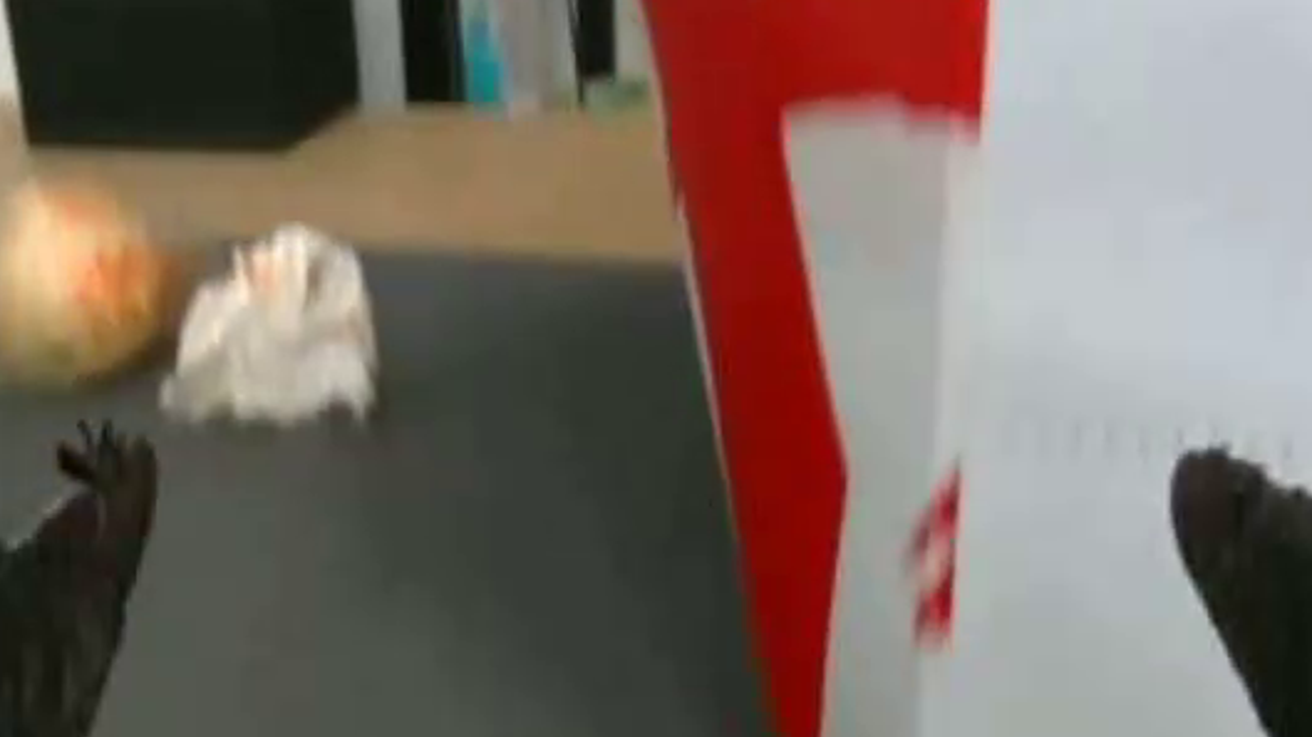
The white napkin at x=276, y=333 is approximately 7 centimetres in width.
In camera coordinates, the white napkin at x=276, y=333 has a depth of 48 centimetres.
